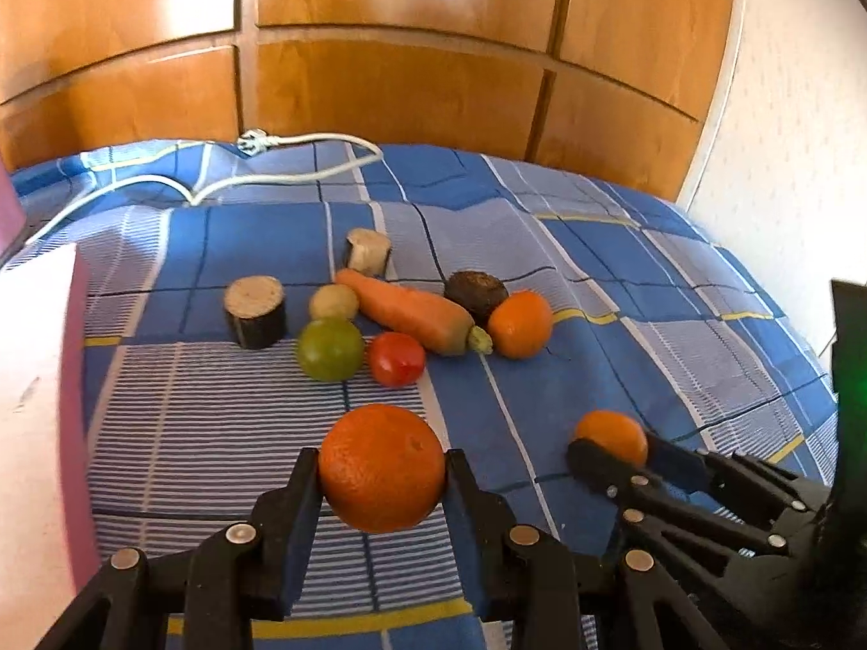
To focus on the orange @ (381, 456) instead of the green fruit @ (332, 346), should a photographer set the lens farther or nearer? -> nearer
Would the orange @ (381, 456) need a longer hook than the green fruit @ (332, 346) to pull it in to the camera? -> no
